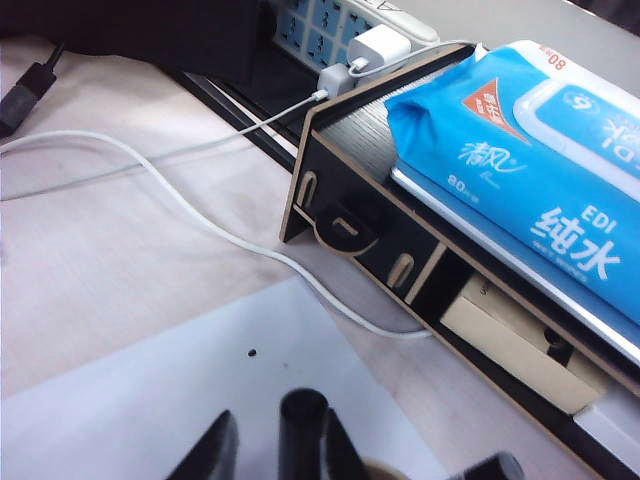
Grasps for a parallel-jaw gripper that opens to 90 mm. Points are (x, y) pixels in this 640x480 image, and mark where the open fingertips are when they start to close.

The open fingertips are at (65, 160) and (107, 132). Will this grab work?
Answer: Yes

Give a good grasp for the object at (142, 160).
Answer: [[99, 169], [127, 136]]

